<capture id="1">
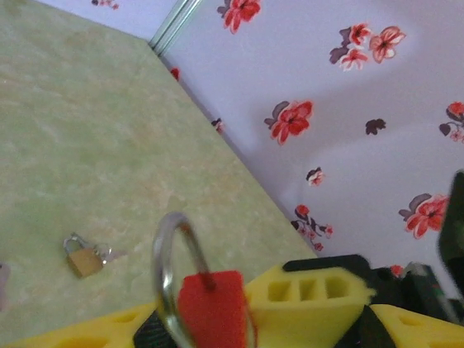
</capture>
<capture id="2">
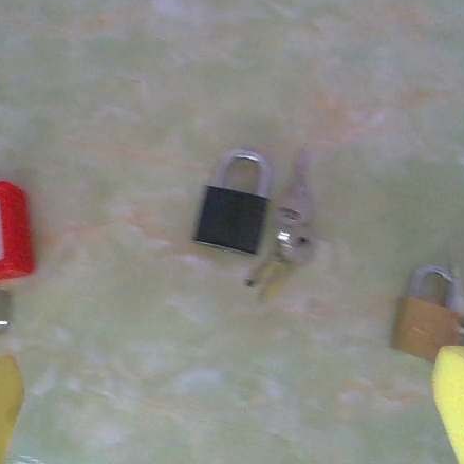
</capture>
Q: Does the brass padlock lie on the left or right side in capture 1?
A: Left.
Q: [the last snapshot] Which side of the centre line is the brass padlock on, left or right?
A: Right.
